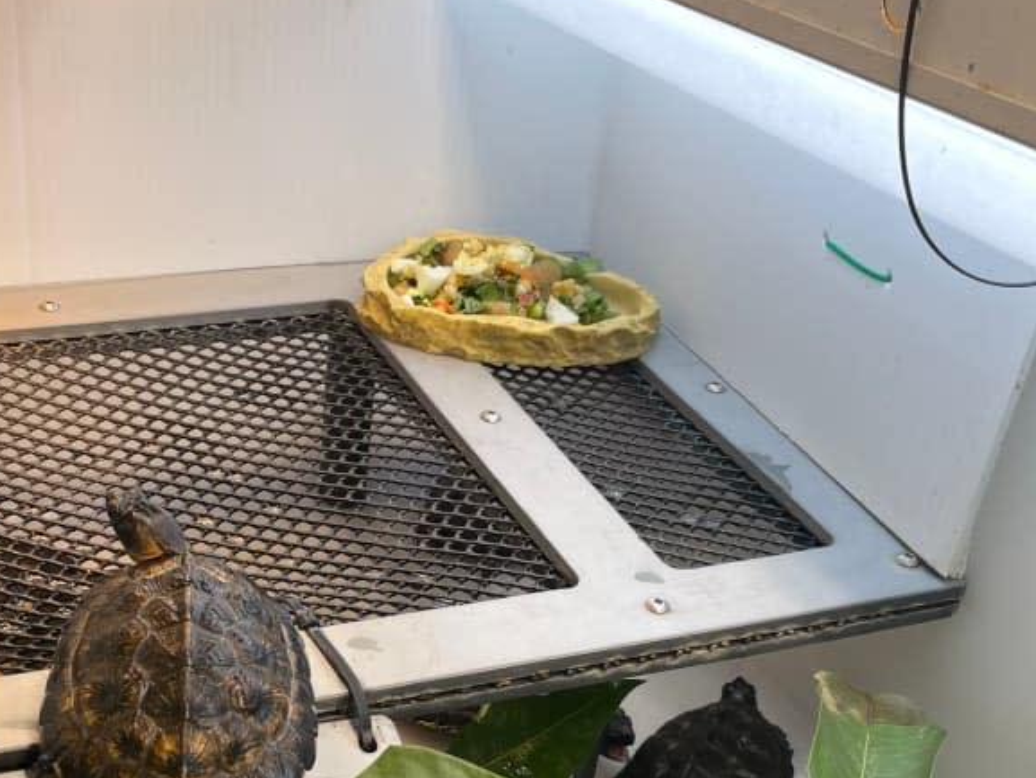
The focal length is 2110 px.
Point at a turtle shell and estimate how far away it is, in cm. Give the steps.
Position in the image: (178, 694)
Opposite edges: (45, 692), (313, 698)
Size in pixels = sqrt((313 - 45)^2 + (698 - 692)^2) = 268 px
True size ≈ 13.0 cm
Depth = focal length * true size / size in pixels = 2110 * 13.0 / 268 = 102.4 cm
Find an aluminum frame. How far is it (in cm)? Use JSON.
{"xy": [379, 647], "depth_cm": 111.8}
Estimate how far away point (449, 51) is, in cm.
146.1
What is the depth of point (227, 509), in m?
1.23
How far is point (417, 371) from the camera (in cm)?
135.9
